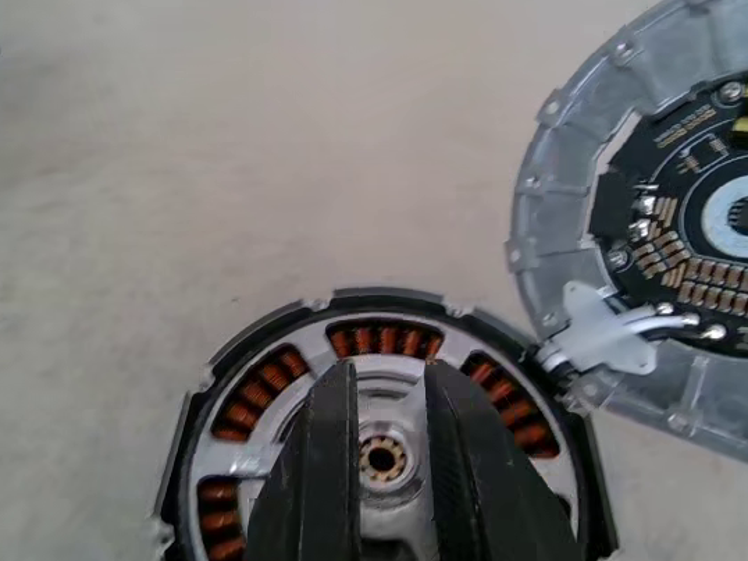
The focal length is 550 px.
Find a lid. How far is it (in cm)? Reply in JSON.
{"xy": [644, 248], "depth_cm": 10.1}
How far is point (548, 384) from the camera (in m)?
0.098
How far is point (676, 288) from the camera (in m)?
0.097
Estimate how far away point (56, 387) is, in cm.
16.3
